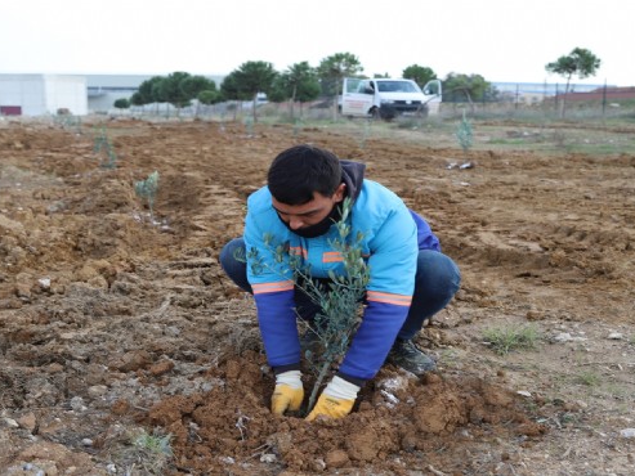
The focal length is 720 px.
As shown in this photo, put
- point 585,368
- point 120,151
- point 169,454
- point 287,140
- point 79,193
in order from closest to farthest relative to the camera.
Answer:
point 169,454, point 585,368, point 79,193, point 120,151, point 287,140

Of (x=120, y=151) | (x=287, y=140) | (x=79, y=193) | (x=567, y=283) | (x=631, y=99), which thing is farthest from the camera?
(x=631, y=99)

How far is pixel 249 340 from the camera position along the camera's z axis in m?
3.32

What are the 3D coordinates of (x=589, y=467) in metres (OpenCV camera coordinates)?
(0.88, 0.74, 2.35)

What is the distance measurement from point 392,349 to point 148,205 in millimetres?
5050

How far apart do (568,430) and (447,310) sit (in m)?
1.50

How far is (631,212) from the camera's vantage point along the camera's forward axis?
658 cm

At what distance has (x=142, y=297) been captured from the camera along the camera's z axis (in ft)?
14.1

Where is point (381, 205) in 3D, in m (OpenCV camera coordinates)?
(0.24, -0.12, 2.67)

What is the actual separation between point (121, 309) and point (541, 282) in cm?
271

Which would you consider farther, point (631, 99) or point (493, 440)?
point (631, 99)

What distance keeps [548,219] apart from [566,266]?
1.45 meters

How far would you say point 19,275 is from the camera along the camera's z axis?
4723 millimetres

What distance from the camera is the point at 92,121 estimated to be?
2669cm

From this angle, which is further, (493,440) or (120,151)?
(120,151)

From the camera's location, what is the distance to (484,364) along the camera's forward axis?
323 cm

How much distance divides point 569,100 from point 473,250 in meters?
38.1

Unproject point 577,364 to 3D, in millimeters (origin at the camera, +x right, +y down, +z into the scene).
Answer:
(1165, 569, 3257)

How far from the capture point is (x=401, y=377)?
116 inches

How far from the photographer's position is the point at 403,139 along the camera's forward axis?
1542 centimetres

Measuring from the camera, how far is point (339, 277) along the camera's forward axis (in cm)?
267

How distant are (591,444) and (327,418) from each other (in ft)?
2.99

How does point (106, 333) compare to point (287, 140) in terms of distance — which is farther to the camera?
point (287, 140)
